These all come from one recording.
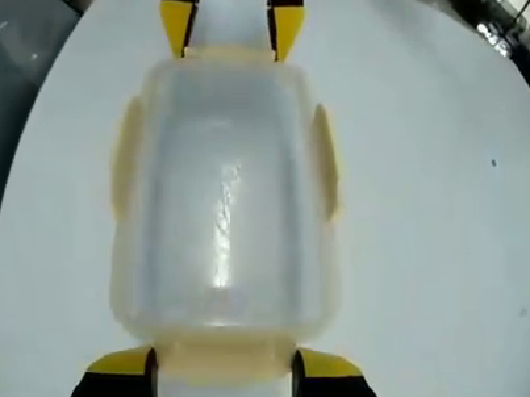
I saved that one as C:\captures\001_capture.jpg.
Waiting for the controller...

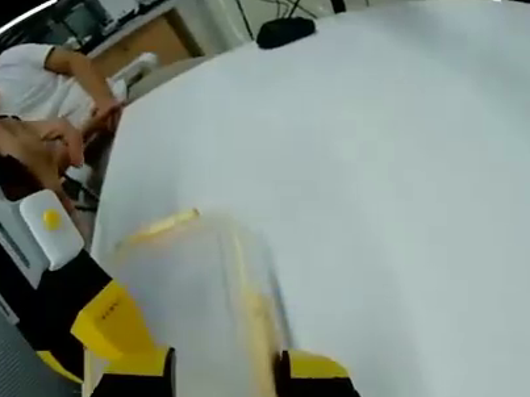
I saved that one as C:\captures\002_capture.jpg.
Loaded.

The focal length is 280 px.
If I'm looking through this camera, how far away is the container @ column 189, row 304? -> About 8.0 in
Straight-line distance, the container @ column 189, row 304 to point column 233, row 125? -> About 8.1 in
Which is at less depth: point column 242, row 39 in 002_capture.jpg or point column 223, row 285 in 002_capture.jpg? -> Point column 223, row 285 in 002_capture.jpg
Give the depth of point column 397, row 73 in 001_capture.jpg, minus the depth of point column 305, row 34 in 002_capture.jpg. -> -3.2 in
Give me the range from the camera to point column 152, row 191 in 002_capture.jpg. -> About 11.9 in
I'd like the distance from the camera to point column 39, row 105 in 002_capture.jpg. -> About 22.9 in
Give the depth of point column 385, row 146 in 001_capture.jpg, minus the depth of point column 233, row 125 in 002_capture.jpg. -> -2.4 in
